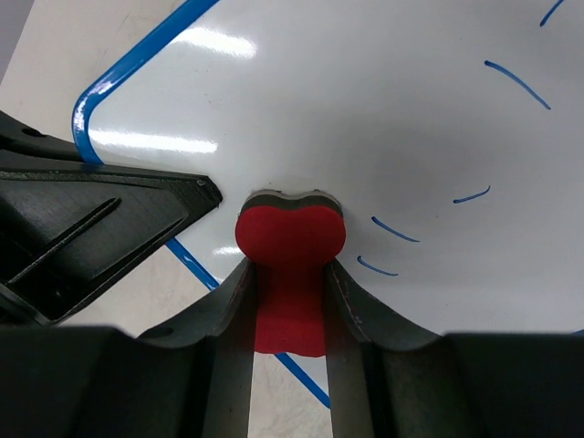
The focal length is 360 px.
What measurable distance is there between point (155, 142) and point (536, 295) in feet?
0.575

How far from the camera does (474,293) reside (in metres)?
0.162

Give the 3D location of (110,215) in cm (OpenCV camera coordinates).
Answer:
(-6.9, -0.3, 13.4)

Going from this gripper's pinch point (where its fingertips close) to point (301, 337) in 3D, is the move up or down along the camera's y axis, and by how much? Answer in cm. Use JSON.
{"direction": "down", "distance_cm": 2.9}

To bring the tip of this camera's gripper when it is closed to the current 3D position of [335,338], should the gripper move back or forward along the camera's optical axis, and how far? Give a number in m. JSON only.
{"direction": "back", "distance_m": 0.056}

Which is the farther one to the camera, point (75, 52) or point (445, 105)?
point (75, 52)

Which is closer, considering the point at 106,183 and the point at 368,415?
the point at 368,415

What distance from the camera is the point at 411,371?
0.142 ft

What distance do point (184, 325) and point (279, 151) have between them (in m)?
0.074

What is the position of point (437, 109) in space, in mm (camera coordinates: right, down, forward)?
(49, -39, 121)

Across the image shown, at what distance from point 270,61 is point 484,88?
0.234 feet

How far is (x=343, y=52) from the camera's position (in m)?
0.113

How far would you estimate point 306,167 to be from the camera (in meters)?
0.133

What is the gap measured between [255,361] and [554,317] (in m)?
0.187

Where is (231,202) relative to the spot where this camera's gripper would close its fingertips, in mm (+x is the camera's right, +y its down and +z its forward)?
(-23, -26, -9)

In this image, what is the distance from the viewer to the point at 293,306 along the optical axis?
142 millimetres

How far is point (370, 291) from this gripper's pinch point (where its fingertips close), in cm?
4.2

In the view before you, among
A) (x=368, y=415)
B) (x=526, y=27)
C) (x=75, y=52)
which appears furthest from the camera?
(x=75, y=52)

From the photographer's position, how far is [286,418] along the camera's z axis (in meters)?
0.250

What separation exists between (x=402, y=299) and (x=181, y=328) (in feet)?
0.384

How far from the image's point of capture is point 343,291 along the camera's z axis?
104 millimetres

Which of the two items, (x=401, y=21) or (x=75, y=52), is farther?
(x=75, y=52)

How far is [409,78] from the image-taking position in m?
0.116

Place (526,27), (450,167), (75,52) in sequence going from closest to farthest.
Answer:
(526,27) < (450,167) < (75,52)

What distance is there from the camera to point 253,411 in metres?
0.259

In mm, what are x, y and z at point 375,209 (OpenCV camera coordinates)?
(33, -6, 142)
